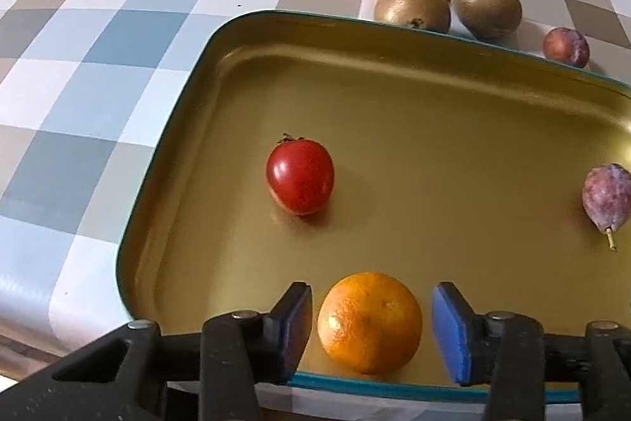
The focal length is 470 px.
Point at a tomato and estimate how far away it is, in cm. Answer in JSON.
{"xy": [298, 171], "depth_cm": 22.1}
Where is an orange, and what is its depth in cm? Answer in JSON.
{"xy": [368, 320], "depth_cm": 17.9}
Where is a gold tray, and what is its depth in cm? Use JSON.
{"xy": [463, 151], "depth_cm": 27.9}
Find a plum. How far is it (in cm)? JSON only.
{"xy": [611, 188], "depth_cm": 24.4}
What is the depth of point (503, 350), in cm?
8.6
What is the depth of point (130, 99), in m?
0.269
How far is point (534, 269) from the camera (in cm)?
24.1
